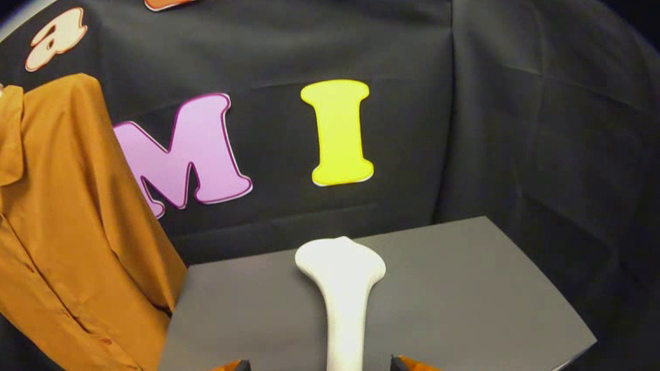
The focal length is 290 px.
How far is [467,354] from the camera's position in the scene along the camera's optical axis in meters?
0.217

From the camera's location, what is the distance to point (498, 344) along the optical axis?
0.220 meters

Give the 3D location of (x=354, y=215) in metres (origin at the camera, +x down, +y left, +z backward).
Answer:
(0.100, -0.074, -0.838)

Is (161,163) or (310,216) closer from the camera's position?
(161,163)

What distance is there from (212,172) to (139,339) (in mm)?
492

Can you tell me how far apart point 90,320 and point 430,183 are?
92.6cm

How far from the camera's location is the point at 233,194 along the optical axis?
2.350 ft

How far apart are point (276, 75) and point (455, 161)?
57.9 cm

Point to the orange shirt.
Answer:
[63,233]

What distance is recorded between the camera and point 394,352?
238mm

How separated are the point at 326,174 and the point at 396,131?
234 millimetres

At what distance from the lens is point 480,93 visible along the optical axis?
71.5 cm

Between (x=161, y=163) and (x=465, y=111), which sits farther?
(x=465, y=111)

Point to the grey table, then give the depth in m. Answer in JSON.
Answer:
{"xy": [454, 303], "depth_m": 0.290}

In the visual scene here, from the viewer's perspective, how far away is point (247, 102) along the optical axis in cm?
63.5

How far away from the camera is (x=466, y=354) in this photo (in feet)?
0.715

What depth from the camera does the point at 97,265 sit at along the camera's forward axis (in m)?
0.236

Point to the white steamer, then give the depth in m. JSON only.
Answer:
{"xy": [341, 328], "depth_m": 0.237}

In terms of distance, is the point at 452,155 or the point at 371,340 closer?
the point at 371,340

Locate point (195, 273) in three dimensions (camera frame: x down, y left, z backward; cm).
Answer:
(15.0, 21.6, -39.7)
